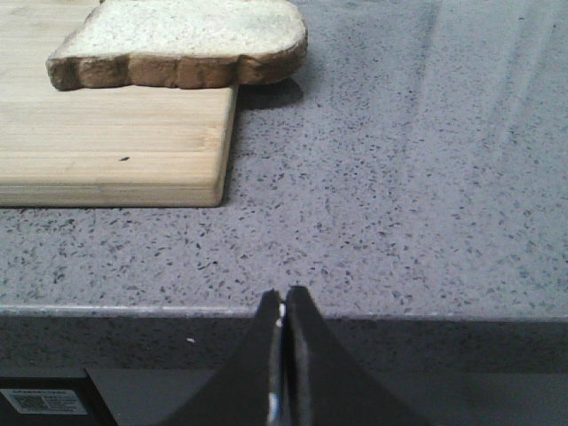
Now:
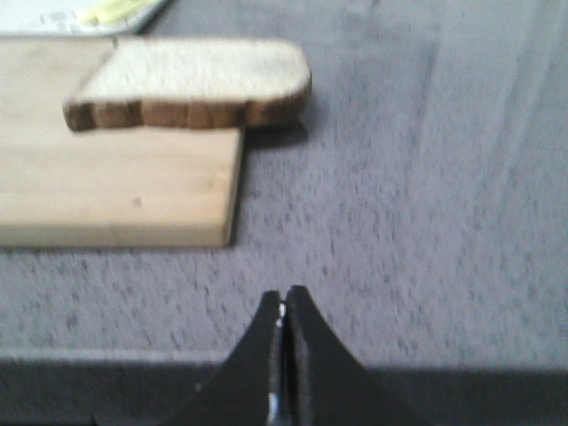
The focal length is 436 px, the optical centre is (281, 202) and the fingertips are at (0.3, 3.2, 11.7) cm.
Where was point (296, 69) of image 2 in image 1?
[291, 25]
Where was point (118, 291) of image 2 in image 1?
[106, 248]
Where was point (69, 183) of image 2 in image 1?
[54, 141]
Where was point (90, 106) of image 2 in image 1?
[75, 63]
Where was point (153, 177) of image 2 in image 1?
[142, 136]
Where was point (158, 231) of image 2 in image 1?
[147, 189]
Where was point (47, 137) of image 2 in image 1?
[30, 95]
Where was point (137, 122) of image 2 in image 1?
[124, 81]
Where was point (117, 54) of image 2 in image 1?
[103, 10]
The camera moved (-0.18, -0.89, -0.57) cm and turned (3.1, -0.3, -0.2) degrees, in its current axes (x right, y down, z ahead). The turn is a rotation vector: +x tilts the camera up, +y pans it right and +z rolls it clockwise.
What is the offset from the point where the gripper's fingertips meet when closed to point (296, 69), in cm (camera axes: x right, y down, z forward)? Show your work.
Match in image 1: (291, 25)
Lens distortion: small
Corrected for the turn = (291, 25) rotated by (-3.1, 0.3, 0.2) degrees = (294, 52)
Disparity in y = 52 - 69 = -17 px
Pixels from centre = 52 - 202 = -150 px
Depth = (focal length * move down - pixels from centre * move ahead) / disparity = (436 * (-0.89) - (-150) * (-0.57)) / (-17) = (-388.04 - 85.5) / (-17) = -473.54 / (-17) = 27.9 cm
Right of the camera = (x - centre x) * depth / focal length = (296 - 281) * 27.9 / 436 = 1.0 cm
Down from the camera = (y - centre y) * depth / focal length = (69 - 202) * 27.9 / 436 = -8.5 cm
Offset = (right, down, depth) - fingertips = (1.0, -8.5, 27.9) - (0.3, 3.2, 11.7) = (0.7, -11.7, 16.2) cm
Between the fingers? no
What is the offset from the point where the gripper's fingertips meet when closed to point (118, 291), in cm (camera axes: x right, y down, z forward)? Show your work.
Match in image 1: (106, 248)
Lens distortion: small
Corrected for the turn = (106, 248) rotated by (-3.1, 0.3, 0.2) degrees = (107, 271)
Disparity in y = 271 - 291 = -20 px
Pixels from centre = 271 - 202 = 69 px
Depth = (focal length * move down - pixels from centre * move ahead) / disparity = (436 * (-0.89) - 69 * (-0.57)) / (-20) = (-388.04 - (-39.33)) / (-20) = -348.71 / (-20) = 17.4 cm
Right of the camera = (x - centre x) * depth / focal length = (118 - 281) * 17.4 / 436 = -6.5 cm
Down from the camera = (y - centre y) * depth / focal length = (291 - 202) * 17.4 / 436 = 3.6 cm
Offset = (right, down, depth) - fingertips = (-6.5, 3.6, 17.4) - (0.3, 3.2, 11.7) = (-6.8, 0.4, 5.7) cm
Between the fingers? no
